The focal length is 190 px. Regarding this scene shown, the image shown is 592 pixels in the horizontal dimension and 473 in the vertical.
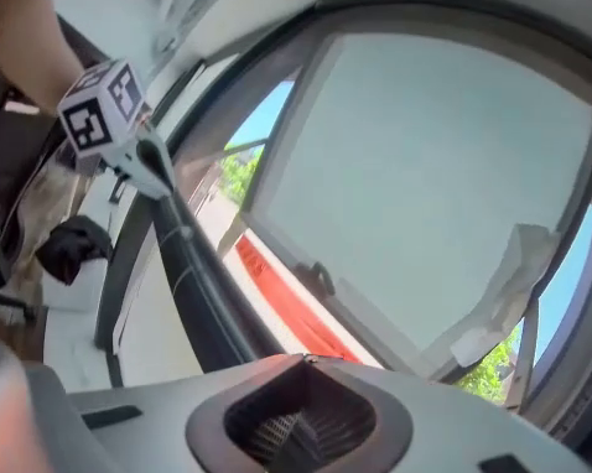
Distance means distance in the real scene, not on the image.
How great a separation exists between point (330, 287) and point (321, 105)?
54.2cm

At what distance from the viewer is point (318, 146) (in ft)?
1.73

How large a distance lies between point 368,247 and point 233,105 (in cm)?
55.0

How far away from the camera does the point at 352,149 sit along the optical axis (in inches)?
18.05

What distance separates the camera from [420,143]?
1.146ft

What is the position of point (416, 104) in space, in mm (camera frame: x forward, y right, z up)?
(351, 273, 316)

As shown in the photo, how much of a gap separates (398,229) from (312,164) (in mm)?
308

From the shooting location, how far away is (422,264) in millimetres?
335

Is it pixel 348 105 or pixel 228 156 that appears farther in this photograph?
pixel 228 156

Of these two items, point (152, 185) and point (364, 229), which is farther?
point (364, 229)

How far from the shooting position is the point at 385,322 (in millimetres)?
374

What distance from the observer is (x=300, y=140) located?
0.58 m

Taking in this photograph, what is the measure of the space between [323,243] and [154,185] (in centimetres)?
39.7

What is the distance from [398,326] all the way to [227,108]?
0.73 m

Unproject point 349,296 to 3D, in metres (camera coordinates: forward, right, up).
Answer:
(0.440, 0.135, -0.149)

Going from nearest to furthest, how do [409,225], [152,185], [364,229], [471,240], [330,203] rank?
[152,185] → [471,240] → [409,225] → [364,229] → [330,203]

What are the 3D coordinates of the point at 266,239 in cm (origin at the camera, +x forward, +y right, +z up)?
(62.9, -9.8, -0.9)

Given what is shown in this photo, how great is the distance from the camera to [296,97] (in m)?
0.57

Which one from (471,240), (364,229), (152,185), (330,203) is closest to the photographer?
(152,185)

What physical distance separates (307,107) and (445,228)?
0.54m

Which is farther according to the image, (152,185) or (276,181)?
(276,181)

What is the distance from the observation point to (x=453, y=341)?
26.7 centimetres

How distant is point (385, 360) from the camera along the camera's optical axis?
1.093 feet
